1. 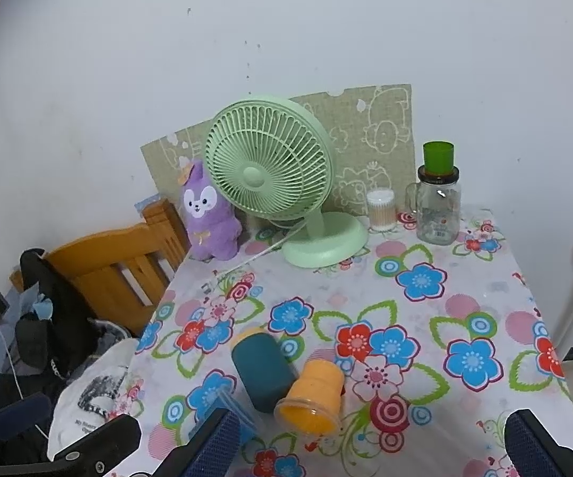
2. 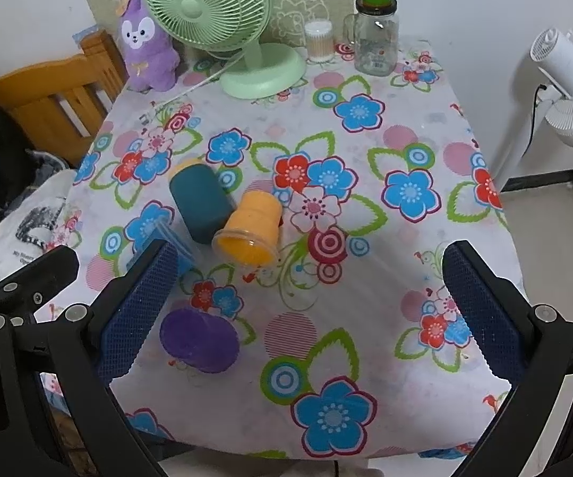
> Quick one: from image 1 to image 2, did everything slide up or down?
up
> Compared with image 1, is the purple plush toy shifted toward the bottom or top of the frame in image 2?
top
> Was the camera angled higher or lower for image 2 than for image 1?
lower
